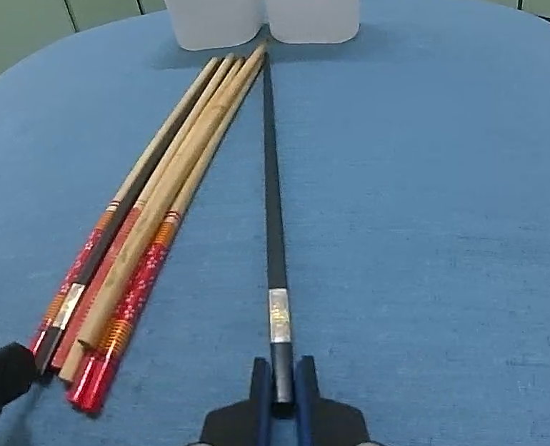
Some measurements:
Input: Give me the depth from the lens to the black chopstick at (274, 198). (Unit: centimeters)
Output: About 17.6 centimeters.
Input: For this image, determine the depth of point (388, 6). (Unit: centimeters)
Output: Maybe 34.6 centimeters.
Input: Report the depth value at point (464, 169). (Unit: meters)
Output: Roughly 0.182 meters.
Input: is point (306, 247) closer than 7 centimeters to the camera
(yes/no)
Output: No
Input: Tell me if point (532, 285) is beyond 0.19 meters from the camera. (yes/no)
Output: No
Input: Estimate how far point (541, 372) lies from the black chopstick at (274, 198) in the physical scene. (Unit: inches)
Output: Just about 4.7 inches.
